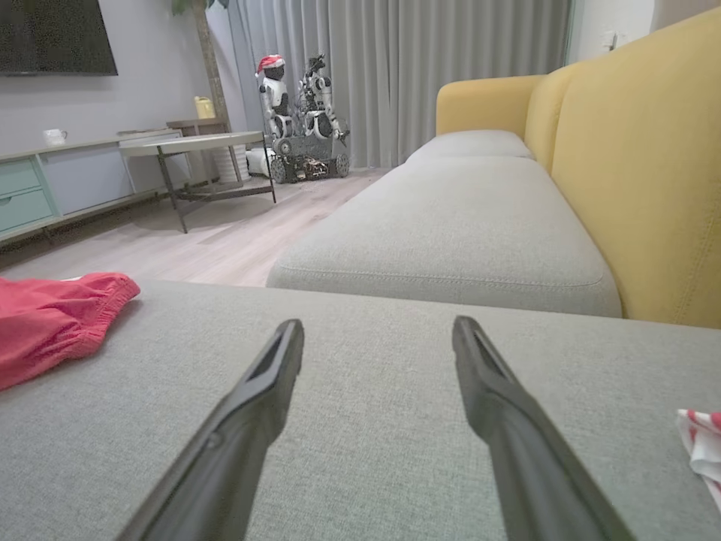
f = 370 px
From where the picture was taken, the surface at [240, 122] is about 148in away.
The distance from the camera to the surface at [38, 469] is 9in.
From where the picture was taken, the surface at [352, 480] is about 7in away.
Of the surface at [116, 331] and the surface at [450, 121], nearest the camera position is the surface at [116, 331].
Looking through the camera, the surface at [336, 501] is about 7in away.
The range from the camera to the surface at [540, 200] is 31in.
